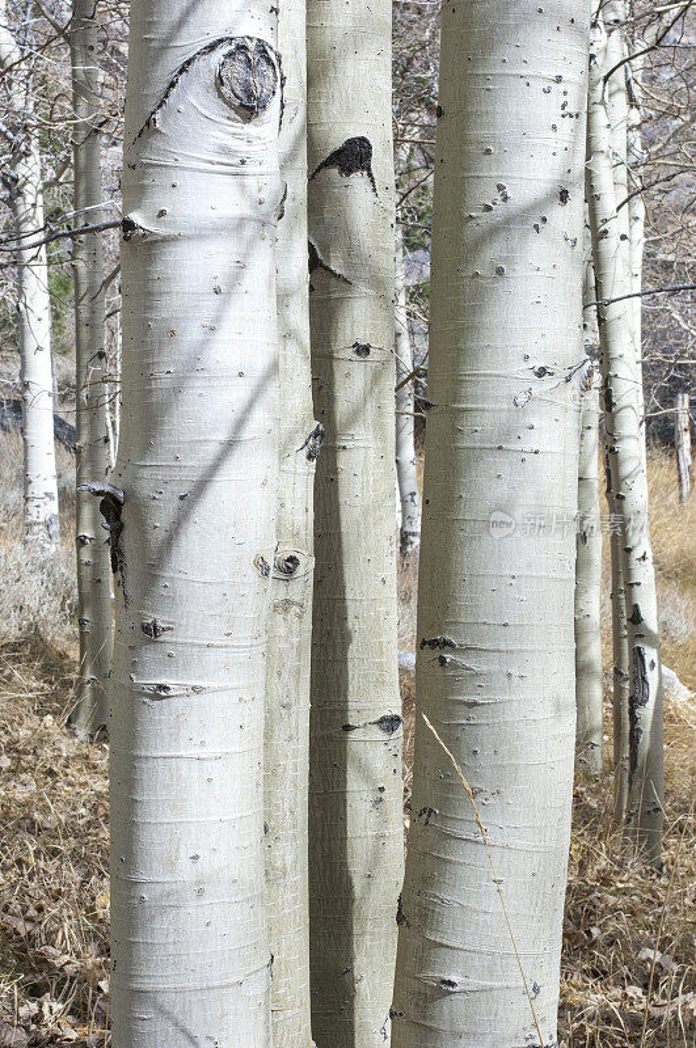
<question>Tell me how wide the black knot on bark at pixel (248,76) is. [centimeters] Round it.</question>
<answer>About 10 cm.</answer>
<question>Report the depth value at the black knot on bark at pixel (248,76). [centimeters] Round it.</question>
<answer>Depth: 220 cm.</answer>
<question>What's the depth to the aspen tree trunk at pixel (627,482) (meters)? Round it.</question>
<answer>4.12 m or so.</answer>
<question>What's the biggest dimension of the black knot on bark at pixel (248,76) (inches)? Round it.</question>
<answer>Looks like 5 in.</answer>
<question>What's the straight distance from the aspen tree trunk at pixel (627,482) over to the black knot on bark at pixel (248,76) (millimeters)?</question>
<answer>Approximately 2264 mm.</answer>
